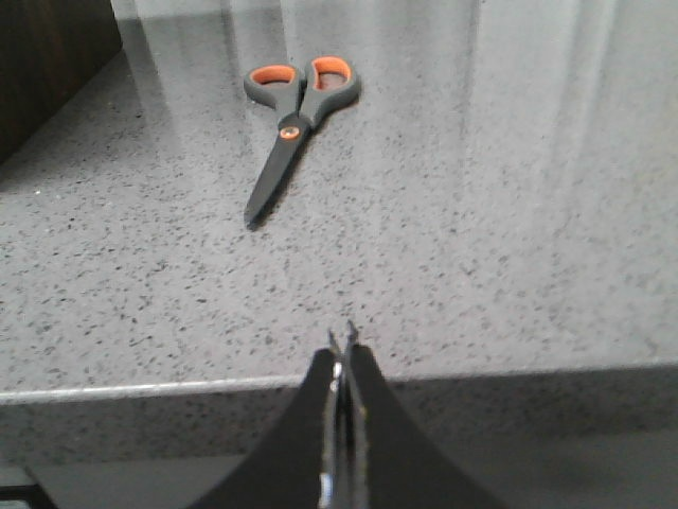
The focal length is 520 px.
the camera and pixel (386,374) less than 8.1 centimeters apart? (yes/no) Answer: no
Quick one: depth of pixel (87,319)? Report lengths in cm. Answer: 19 centimeters
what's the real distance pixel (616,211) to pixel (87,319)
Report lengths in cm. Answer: 22 centimeters
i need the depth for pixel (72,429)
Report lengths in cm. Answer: 17 centimeters
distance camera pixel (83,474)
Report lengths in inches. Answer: 7 inches
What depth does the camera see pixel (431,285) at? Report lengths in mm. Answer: 197 millimeters
